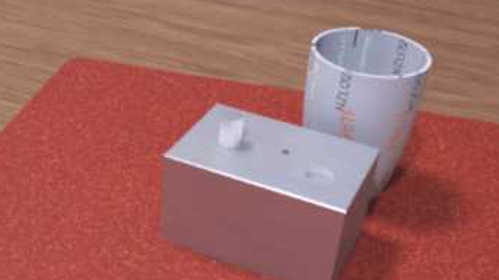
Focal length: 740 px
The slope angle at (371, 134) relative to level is 87 degrees.
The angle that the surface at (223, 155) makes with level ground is 0 degrees.
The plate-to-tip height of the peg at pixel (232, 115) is 17 mm.
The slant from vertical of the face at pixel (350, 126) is 3 degrees.
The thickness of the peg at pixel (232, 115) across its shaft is 12 mm.
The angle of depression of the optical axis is 31 degrees.
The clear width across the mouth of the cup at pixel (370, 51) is 66 mm.
